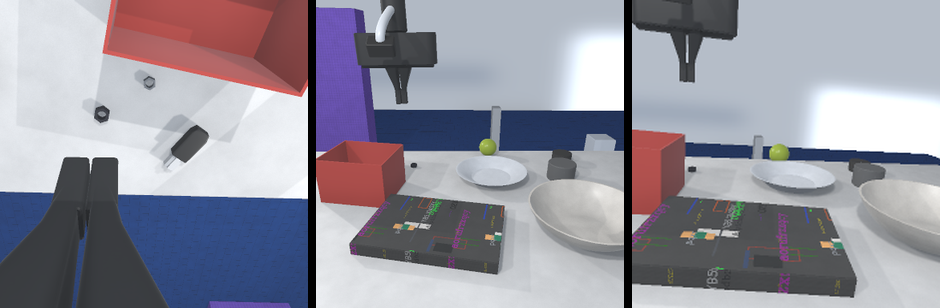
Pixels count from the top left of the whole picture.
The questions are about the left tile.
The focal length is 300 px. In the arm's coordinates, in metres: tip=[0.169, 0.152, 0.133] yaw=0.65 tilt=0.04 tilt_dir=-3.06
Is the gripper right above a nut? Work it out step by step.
Nut: pixel (149, 86)
Where the gripper would land: (111, 63)
Offset right in the image ≈ 0.032 m
Offset up in the image ≈ -0.019 m
Image right, in the arm's axes = (cos(yaw), sin(yaw)) = (cos(0.65), sin(0.65)) = (0.796, 0.605)
Image up, in the arm's axes = (-sin(yaw), cos(yaw)) = (-0.605, 0.796)
Move = offset right × image right + offset up × image up = 0.032 × (0.796, 0.605) + (-0.019) × (-0.605, 0.796) = (0.037, 0.004) m
Target = tip + move = (0.169, 0.152) + (0.037, 0.004) = (0.206, 0.156) m
Length of the move = √(0.037² + 0.004²) = 0.037 m
Lined up (within 0.02 m)? 0.037 ≥ 0.02, so no
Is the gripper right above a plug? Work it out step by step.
Plug: pixel (187, 147)
Where the gripper would land: (111, 63)
Offset right in the image ≈ 0.070 m
Offset up in the image ≈ -0.073 m
Image right, in the arm's axes = (cos(yaw), sin(yaw)) = (cos(0.65), sin(0.65)) = (0.796, 0.605)
Image up, in the arm's axes = (-sin(yaw), cos(yaw)) = (-0.605, 0.796)
Move = offset right × image right + offset up × image up = 0.070 × (0.796, 0.605) + (-0.073) × (-0.605, 0.796) = (0.100, -0.016) m
Target = tip + move = (0.169, 0.152) + (0.100, -0.016) = (0.269, 0.136) m
Length of the move = √(0.100² + (-0.016)²) = 0.101 m
Lined up (within 0.02 m)? 0.101 ≥ 0.02, so no
